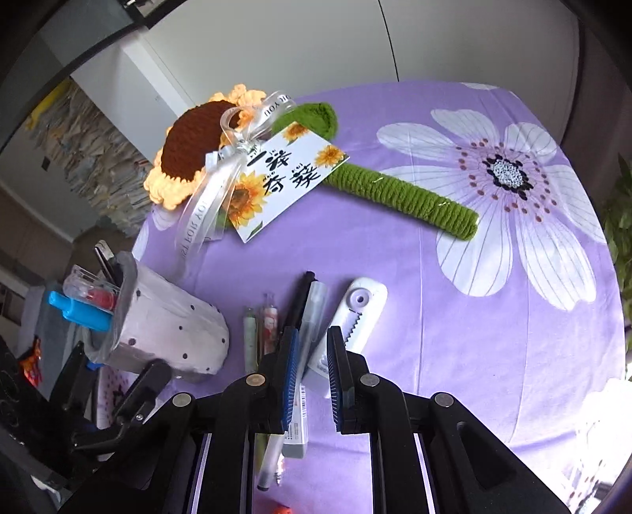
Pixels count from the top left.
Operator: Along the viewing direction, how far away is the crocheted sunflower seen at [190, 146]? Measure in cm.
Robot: 22.8 cm or so.
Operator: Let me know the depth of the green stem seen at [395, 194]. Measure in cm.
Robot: That's 16.0 cm.
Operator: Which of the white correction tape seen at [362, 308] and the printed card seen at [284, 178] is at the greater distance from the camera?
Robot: The printed card lies farther out.
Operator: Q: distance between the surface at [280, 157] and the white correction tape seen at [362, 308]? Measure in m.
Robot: About 0.151 m.
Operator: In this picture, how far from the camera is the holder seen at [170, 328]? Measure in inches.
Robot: The holder seen at [170, 328] sits about 4.8 in away.
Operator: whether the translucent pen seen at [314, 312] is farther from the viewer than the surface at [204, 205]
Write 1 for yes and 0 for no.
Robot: 0
